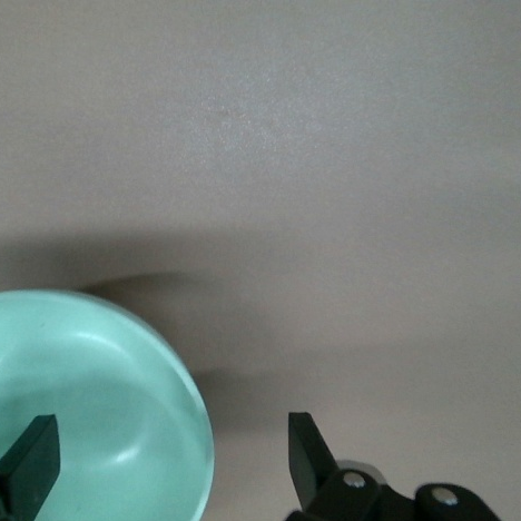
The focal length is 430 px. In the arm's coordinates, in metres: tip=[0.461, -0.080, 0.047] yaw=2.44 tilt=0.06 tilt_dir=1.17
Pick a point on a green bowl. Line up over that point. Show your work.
Green bowl: at (5, 359)
Where the gripper would land: (176, 390)
Offset right in the image ≈ -0.080 m
Offset up in the image ≈ 0.012 m
Image right, in the arm's axes = (cos(yaw), sin(yaw)) = (cos(2.44), sin(2.44)) = (-0.764, 0.645)
Image up, in the arm's axes = (-sin(yaw), cos(yaw)) = (-0.645, -0.764)
Move = offset right · image right + offset up · image up = -0.080 · (-0.764, 0.645) + 0.012 · (-0.645, -0.764) = (0.053, -0.061) m
New position = tip + move = (0.461, -0.080) + (0.053, -0.061) = (0.514, -0.141) m
Length of the move = √(0.053² + (-0.061)²) = 0.081 m
Lined up already (within 0.02 m)? 0.081 ≥ 0.02, so no
